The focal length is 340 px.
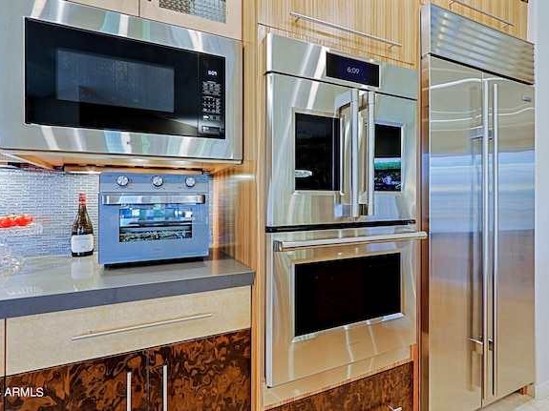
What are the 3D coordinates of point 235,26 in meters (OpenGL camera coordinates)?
(-0.16, 0.74, -1.39)

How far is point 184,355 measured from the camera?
3.74ft

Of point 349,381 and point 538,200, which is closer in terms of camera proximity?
point 349,381

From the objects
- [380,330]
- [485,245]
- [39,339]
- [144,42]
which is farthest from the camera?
[485,245]

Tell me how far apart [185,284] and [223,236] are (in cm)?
53

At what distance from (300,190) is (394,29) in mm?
926

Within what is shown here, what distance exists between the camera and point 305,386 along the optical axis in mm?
1324

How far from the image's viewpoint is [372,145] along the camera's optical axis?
135cm

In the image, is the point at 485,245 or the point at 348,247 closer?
the point at 348,247

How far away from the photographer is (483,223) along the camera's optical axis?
1.72 metres

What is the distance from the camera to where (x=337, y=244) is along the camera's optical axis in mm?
1307

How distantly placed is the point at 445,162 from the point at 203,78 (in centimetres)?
119

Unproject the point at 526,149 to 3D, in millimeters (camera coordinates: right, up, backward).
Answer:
(1421, 317, -1879)

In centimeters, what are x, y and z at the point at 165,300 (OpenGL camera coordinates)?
(-36, -32, -113)

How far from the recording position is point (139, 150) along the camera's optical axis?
123cm

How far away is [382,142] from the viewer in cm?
147

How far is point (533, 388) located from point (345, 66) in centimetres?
217

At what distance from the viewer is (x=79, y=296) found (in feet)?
3.32

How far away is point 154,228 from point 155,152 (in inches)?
12.1

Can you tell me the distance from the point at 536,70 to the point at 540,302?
1392 millimetres

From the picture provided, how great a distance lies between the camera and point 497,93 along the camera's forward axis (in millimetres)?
1753

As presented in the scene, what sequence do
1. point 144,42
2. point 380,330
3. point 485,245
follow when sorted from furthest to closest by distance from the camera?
1. point 485,245
2. point 380,330
3. point 144,42

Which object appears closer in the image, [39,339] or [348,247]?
[39,339]
